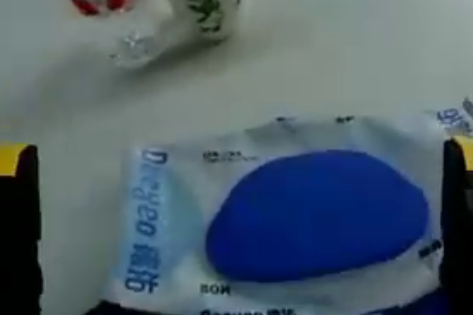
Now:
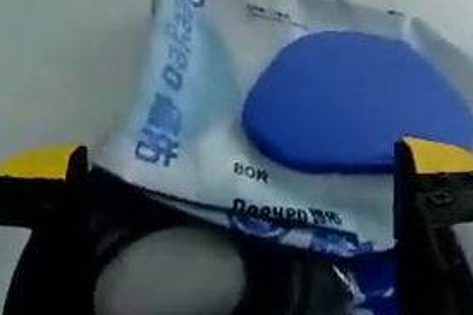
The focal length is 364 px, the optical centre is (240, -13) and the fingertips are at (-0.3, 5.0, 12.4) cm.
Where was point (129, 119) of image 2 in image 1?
[116, 266]
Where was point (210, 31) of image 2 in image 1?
[175, 182]
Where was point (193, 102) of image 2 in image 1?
[166, 242]
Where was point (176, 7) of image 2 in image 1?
[141, 172]
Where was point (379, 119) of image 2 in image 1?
[331, 225]
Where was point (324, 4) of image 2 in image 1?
[271, 133]
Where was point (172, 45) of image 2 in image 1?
[141, 204]
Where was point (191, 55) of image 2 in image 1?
[160, 206]
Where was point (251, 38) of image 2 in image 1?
[209, 182]
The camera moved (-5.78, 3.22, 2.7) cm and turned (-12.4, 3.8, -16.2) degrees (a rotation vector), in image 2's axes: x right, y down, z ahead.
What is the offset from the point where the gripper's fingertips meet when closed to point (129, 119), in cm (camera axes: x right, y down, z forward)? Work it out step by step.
Same point in image 1: (116, 266)
Lens distortion: too large to triangulate
Estimated depth ≈ 11.7 cm
Right of the camera ≈ -3.9 cm
Down from the camera ≈ 4.6 cm
Offset = (right, down, depth) − fingertips = (-3.9, 4.6, 11.7) − (-0.3, 5.0, 12.4) = (-3.6, -0.4, -0.7) cm
Would closing now pinch that exact spot? maybe
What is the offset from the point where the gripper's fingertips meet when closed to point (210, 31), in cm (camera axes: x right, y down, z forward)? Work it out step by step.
Same point in image 1: (175, 182)
Lens distortion: too large to triangulate
Estimated depth ≈ 16.7 cm
Right of the camera = (x − centre x) × depth / focal length = (210 − 240) × 16.7 / 364 = -1.4 cm
Down from the camera = (y − centre y) × depth / focal length = (31 − (-13)) × 16.7 / 364 = 2.0 cm
Offset = (right, down, depth) − fingertips = (-1.4, 2.0, 16.7) − (-0.3, 5.0, 12.4) = (-1.1, -3.0, 4.3) cm
Would closing now pinch that exact spot? no
